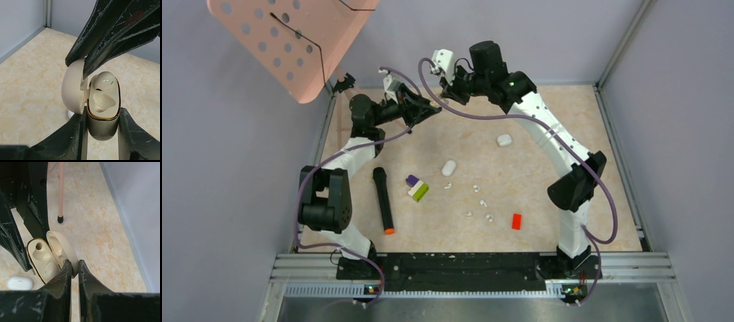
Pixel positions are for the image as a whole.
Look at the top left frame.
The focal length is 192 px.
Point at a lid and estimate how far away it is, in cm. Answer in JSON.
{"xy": [72, 88], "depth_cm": 12.0}
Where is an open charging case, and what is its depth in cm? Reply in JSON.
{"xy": [103, 130], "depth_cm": 12.4}
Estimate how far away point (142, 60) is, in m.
0.803
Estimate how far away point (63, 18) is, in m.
0.863
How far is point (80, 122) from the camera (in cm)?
10.9
